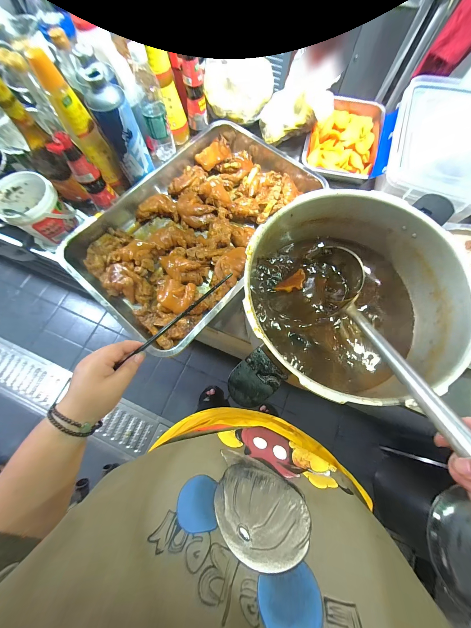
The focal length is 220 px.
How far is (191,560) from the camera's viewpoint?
138mm

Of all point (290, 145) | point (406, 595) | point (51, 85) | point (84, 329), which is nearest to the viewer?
point (406, 595)

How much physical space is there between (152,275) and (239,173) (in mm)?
366

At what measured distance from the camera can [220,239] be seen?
0.534 metres

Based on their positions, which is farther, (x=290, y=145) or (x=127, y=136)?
(x=290, y=145)

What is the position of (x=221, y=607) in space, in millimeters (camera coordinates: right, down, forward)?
(-7, 162, 120)

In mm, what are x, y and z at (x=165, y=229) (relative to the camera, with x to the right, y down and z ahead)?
(-175, -211, 543)

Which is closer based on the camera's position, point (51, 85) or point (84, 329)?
point (51, 85)

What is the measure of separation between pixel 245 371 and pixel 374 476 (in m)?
1.336

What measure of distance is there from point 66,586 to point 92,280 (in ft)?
1.744

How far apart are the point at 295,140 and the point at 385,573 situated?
33.82 inches

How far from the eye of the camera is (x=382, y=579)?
0.147m

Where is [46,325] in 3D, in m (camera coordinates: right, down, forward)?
(-1.127, 0.067, 1.291)

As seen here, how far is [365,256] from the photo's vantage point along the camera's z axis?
1.506 feet

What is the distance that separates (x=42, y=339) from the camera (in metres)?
1.267

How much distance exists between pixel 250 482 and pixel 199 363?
3.540ft

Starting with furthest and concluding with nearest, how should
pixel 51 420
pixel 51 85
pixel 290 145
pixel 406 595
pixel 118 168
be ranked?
pixel 290 145 → pixel 118 168 → pixel 51 85 → pixel 51 420 → pixel 406 595

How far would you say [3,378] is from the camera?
126.9 centimetres

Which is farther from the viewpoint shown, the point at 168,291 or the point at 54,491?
the point at 168,291

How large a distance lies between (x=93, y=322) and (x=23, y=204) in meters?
0.973

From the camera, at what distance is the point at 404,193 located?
0.499m

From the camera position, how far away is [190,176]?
58.7 cm

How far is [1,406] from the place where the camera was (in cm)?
125.1
